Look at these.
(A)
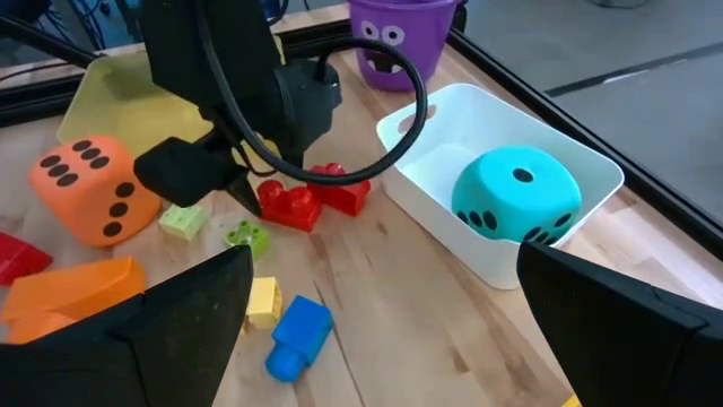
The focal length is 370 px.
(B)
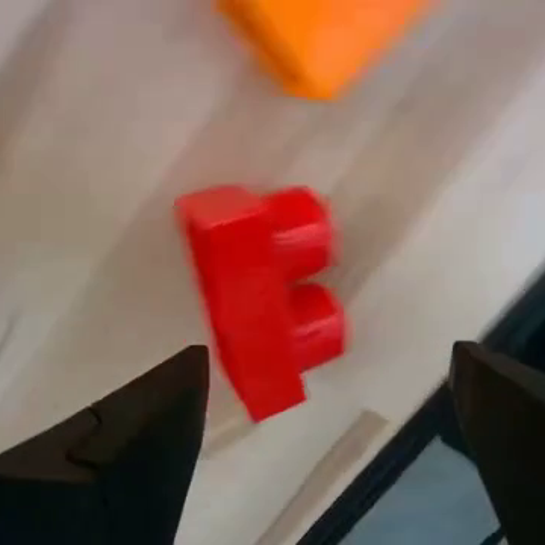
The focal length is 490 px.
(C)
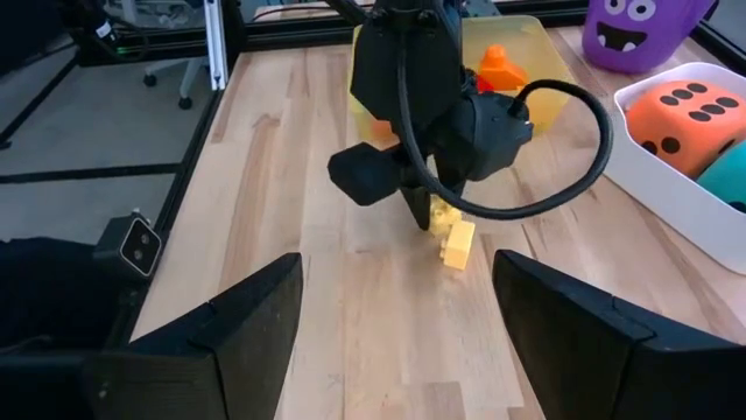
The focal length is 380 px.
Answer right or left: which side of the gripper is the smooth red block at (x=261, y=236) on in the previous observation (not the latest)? left
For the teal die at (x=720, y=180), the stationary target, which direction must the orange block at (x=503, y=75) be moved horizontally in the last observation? right
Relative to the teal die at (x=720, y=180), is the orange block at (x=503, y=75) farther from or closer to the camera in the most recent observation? farther
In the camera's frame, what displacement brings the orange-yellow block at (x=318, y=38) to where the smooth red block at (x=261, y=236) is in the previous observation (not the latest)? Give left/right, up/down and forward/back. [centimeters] left: 1.3, down: 4.2, forward: 1.5
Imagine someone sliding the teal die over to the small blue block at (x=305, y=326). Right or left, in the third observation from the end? left
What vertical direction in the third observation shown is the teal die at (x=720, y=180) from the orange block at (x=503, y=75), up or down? down
